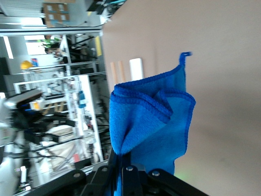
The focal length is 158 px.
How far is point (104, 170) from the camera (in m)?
0.114
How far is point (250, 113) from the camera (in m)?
0.412
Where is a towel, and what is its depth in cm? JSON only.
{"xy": [151, 123], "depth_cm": 13.4}
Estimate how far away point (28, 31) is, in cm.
109.1
